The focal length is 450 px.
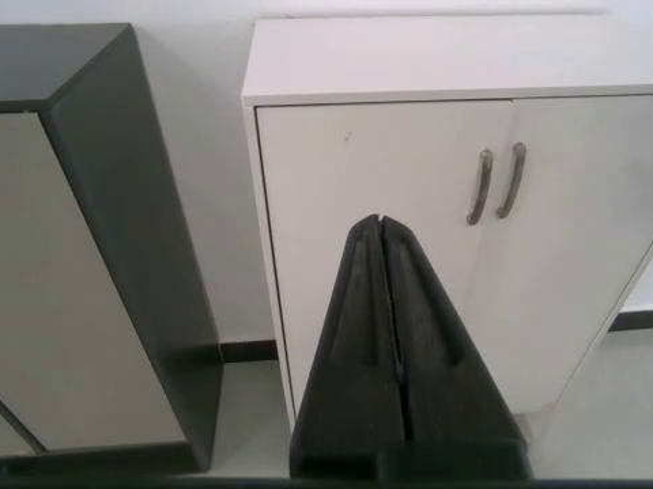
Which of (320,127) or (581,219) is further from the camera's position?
(581,219)

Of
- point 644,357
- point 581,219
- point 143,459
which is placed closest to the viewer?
point 581,219

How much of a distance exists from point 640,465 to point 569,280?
61.1 cm

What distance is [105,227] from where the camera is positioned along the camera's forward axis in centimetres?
50.6

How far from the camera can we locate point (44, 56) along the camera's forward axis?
1.658ft

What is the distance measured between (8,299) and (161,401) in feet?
0.890

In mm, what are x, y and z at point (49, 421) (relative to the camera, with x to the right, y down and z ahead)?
(-446, 286, 734)

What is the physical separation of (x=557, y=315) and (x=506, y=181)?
288 millimetres

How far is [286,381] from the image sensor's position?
70.6cm

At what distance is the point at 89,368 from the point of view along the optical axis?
64.7 centimetres

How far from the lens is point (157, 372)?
663 mm

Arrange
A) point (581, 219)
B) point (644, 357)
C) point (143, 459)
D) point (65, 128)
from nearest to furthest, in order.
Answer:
point (65, 128), point (581, 219), point (143, 459), point (644, 357)

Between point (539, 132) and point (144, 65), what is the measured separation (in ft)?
1.787

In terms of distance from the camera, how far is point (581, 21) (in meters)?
0.632

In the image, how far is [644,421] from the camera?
3.210 feet

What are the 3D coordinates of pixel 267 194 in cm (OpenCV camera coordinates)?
(-6.3, -5.2, 47.6)

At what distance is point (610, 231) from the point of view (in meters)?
0.556

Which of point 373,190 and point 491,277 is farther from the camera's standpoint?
point 491,277

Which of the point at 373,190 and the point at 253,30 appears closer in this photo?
the point at 373,190

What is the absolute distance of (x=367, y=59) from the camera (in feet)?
1.592

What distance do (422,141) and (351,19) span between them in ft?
0.898

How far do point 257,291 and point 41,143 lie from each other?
590 millimetres

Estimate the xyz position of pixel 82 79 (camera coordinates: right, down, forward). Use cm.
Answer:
(-25.0, -16.9, 46.9)
